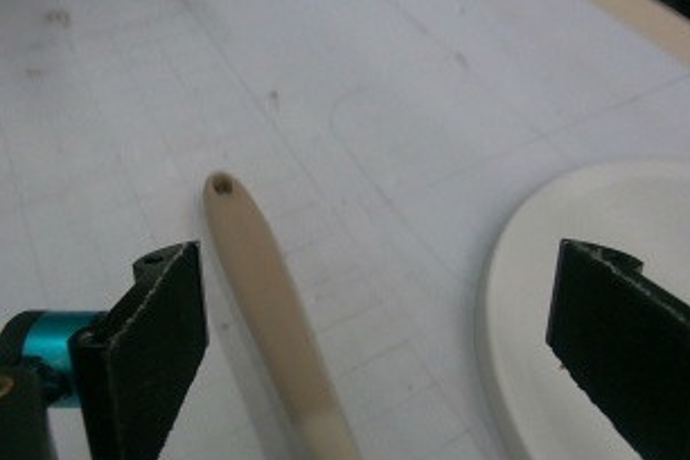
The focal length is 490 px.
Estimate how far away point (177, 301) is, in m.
0.09
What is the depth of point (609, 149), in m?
0.26
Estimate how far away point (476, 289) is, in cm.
20.7
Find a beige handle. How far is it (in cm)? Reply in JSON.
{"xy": [244, 246], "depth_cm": 19.3}
